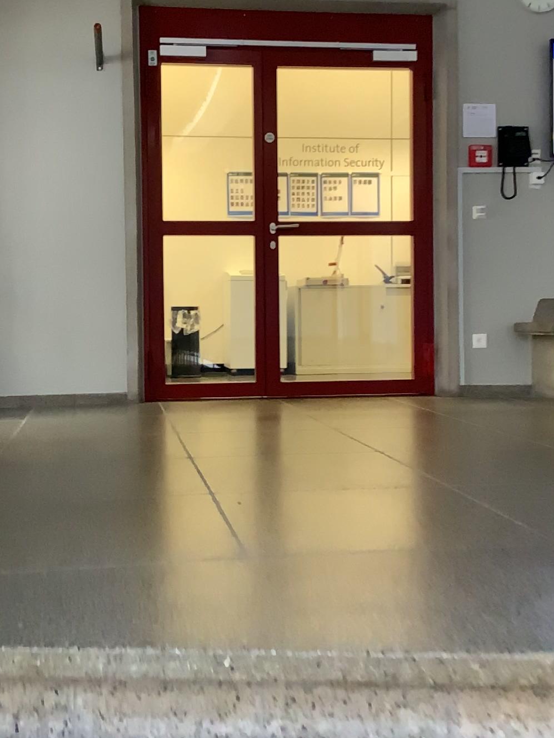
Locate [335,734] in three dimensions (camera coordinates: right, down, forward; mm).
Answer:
(92, 584, 1467)

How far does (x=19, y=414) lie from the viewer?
4.44 m

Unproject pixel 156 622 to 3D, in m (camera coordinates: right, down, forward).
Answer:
(-0.21, 0.44, 1.56)

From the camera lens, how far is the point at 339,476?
9.29 ft

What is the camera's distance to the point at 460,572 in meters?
1.82

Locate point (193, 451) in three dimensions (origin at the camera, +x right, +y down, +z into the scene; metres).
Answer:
(-0.31, 0.30, 3.27)

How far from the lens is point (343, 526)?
2189 millimetres

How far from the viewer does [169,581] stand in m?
1.77

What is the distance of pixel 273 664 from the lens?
58.2 inches

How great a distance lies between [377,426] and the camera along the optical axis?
4.04 m

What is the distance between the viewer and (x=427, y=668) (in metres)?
1.47

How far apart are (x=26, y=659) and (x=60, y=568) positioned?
0.36 meters

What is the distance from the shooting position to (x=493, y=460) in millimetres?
3126
